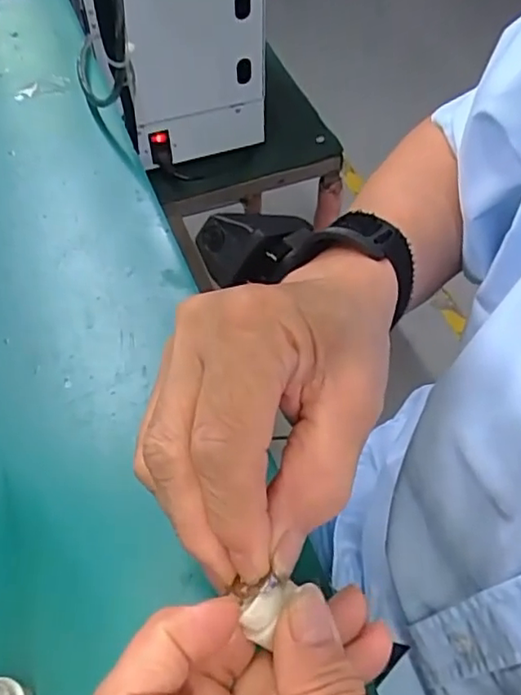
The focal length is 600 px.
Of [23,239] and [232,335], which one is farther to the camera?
[23,239]

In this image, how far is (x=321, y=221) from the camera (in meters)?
0.939

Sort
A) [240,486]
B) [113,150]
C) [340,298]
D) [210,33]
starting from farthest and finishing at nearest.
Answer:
[210,33], [113,150], [340,298], [240,486]

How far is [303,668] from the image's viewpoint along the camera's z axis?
0.165 m

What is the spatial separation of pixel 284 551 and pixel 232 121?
74.9 cm

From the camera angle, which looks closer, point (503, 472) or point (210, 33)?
point (503, 472)

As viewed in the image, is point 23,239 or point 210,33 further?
point 210,33

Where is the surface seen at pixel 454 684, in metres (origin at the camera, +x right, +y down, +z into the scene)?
(0.095, 0.165, 0.298)

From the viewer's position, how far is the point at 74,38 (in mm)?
531

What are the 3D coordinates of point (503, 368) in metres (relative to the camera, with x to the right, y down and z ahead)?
(0.100, 0.009, 0.254)

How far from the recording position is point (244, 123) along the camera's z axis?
83.8 cm

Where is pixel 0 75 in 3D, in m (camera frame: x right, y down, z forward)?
(-0.230, -0.239, 0.516)

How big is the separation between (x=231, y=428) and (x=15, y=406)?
194 millimetres

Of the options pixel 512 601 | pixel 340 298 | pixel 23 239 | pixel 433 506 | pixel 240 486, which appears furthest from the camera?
pixel 23 239

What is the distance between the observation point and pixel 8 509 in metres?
0.283

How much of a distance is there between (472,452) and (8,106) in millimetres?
446

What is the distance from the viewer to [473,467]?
26.9 centimetres

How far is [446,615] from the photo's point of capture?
0.292 meters

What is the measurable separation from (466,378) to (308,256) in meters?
0.089

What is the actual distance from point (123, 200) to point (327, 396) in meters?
0.272

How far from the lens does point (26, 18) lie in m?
0.567

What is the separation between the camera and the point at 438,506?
11.67 inches

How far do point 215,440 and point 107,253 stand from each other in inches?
9.73
